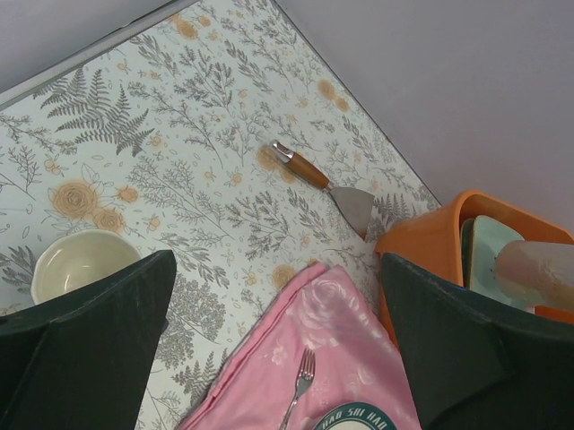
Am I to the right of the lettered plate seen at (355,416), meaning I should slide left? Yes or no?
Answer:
no
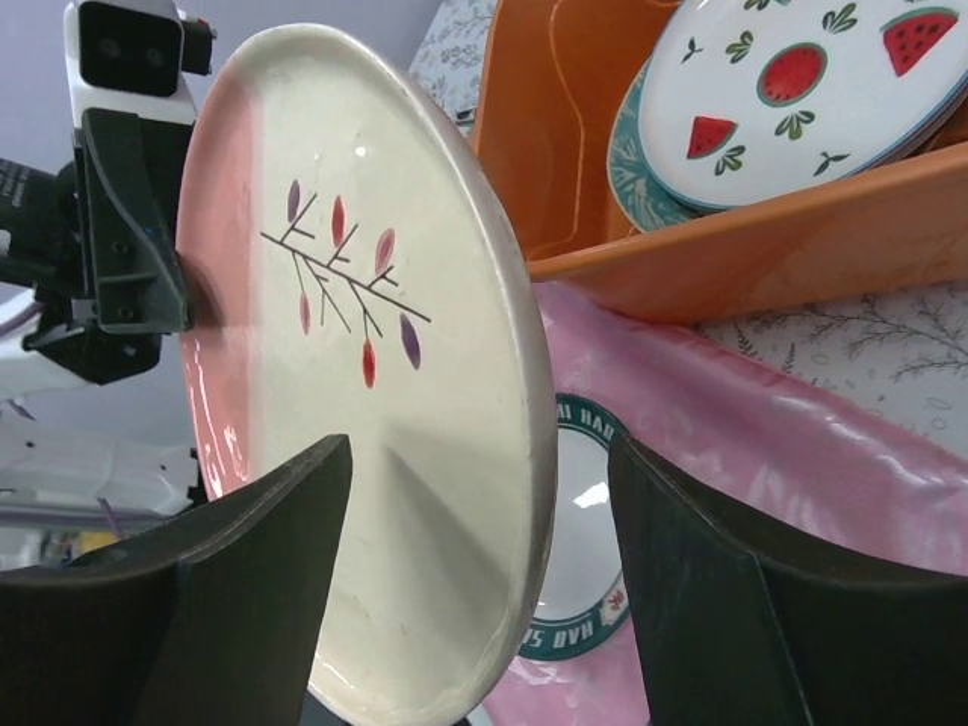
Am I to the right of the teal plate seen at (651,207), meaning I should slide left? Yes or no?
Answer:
no
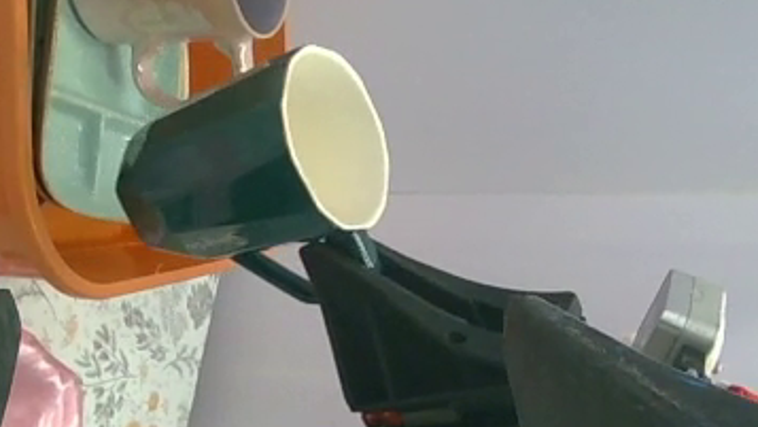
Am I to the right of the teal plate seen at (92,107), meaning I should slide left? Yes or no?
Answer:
yes
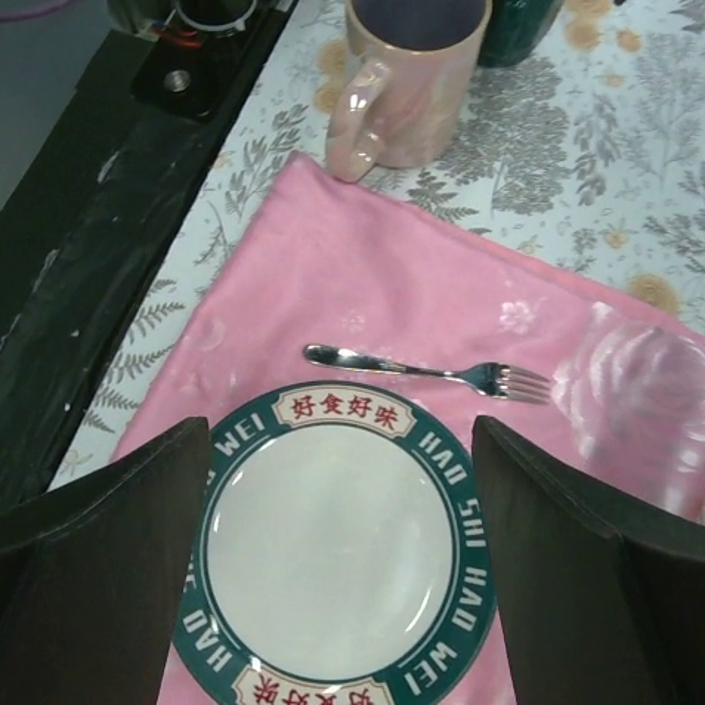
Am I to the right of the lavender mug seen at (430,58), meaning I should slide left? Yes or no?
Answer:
no
